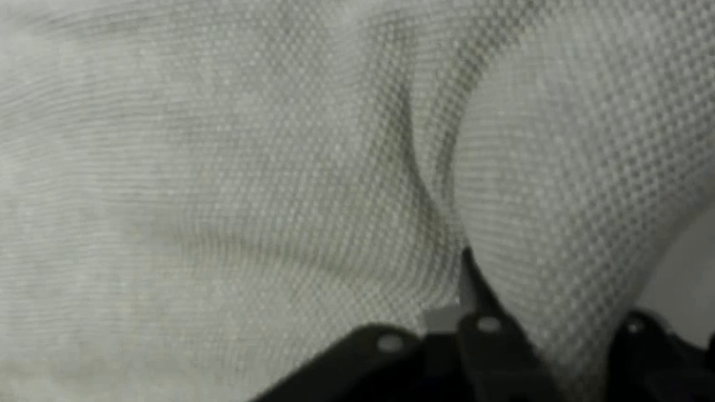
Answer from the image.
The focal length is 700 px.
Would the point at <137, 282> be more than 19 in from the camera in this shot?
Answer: no
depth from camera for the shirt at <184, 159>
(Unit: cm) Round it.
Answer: around 19 cm
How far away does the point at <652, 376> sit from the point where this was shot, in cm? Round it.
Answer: around 10 cm
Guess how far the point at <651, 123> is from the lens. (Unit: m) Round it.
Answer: around 0.12 m
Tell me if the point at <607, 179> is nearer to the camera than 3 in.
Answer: no
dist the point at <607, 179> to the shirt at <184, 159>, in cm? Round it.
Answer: around 11 cm
